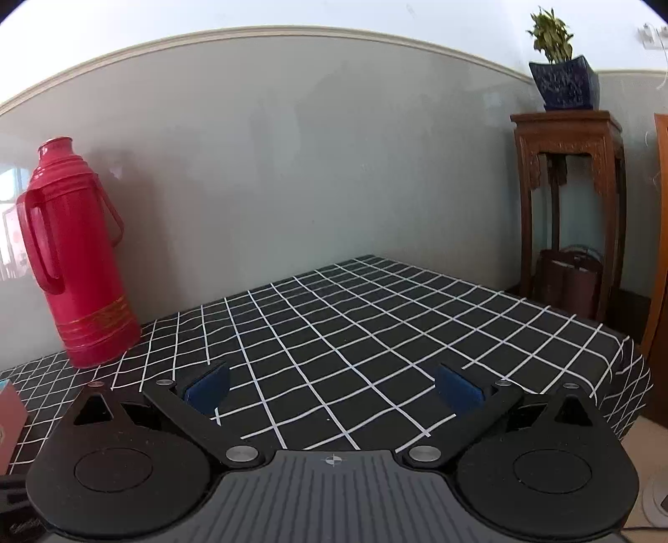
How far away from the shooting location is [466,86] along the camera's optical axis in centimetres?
71.8

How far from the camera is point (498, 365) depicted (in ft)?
0.818

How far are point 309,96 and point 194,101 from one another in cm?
23.3

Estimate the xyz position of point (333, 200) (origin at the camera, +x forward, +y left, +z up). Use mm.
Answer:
(630, -1, 182)

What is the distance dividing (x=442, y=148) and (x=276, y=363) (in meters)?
0.688

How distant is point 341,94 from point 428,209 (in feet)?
1.150

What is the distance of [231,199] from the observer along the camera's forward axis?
54.3 centimetres

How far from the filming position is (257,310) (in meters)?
0.479

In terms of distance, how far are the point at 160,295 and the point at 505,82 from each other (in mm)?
1211

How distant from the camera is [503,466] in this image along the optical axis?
0.155ft

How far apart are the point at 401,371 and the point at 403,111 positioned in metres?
0.638

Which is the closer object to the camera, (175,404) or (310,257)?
(175,404)

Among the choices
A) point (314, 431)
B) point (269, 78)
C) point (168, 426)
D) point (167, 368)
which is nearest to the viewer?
point (168, 426)

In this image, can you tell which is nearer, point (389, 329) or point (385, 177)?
point (389, 329)

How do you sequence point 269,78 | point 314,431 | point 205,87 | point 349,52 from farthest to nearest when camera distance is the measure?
1. point 349,52
2. point 269,78
3. point 205,87
4. point 314,431

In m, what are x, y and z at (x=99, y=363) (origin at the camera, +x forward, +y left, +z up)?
(0.363, 0.350, -0.112)

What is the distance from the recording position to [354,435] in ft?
0.696

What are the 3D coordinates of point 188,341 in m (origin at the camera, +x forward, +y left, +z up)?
(0.405, 0.204, -0.075)

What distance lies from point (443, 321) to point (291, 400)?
0.194 m

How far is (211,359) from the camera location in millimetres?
353

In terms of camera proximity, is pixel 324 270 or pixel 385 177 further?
pixel 385 177

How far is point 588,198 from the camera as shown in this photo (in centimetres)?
83.9

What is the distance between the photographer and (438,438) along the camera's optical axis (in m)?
0.061
